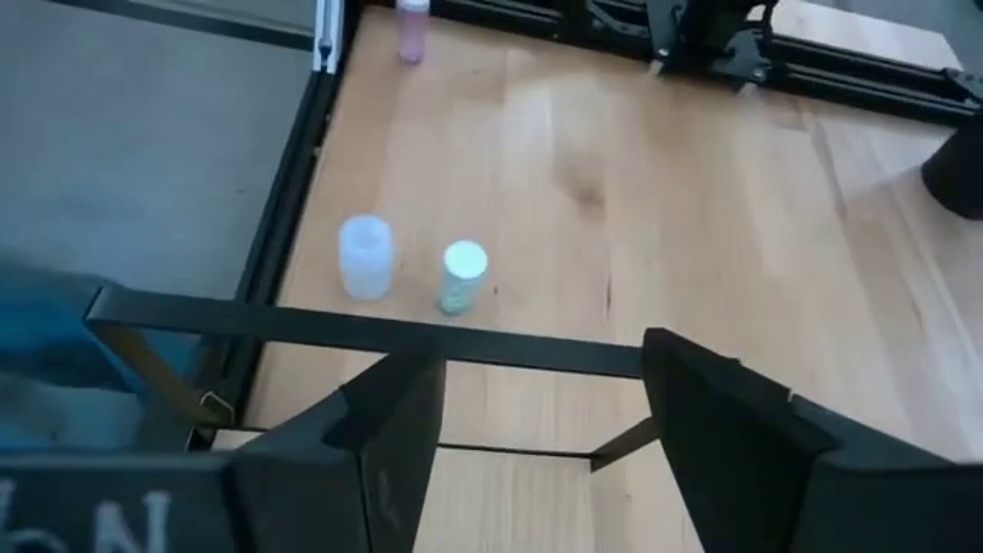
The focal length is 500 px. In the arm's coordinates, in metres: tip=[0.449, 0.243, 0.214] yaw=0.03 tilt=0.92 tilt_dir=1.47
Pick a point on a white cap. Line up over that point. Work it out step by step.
White cap: at (466, 258)
Spot straight below the gripper: (454, 486)
Offset right in the image: about 0.000 m
Offset up in the image: about 0.126 m
Image right, in the arm's axes = (cos(yaw), sin(yaw)) = (cos(0.03), sin(0.03)) = (1.000, 0.030)
Image up, in the arm's axes = (-sin(yaw), cos(yaw)) = (-0.030, 1.000)
Move = offset right * image right + offset up * image up = 0.000 * (1.000, 0.030) + 0.126 * (-0.030, 1.000) = (-0.004, 0.126) m
Goal = tip + move = (0.449, 0.243) + (-0.004, 0.126) = (0.445, 0.369) m
Length of the move = sqrt((-0.004)^2 + 0.126^2) = 0.126 m
Lined up already (within 0.02 m)? 0.126 >= 0.02, so no
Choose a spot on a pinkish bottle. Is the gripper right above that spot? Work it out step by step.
Pinkish bottle: at (410, 25)
Spot straight below the gripper: (454, 486)
Offset right in the image: about -0.054 m
Offset up in the image: about 0.373 m
Image right, in the arm's axes = (cos(yaw), sin(yaw)) = (cos(0.03), sin(0.03)) = (1.000, 0.030)
Image up, in the arm's axes = (-sin(yaw), cos(yaw)) = (-0.030, 1.000)
Move = offset right * image right + offset up * image up = -0.054 * (1.000, 0.030) + 0.373 * (-0.030, 1.000) = (-0.065, 0.371) m
Goal = tip + move = (0.449, 0.243) + (-0.065, 0.371) = (0.384, 0.614) m
Length of the move = sqrt((-0.065)^2 + 0.371^2) = 0.377 m
Lined up (within 0.02 m)? 0.377 >= 0.02, so no
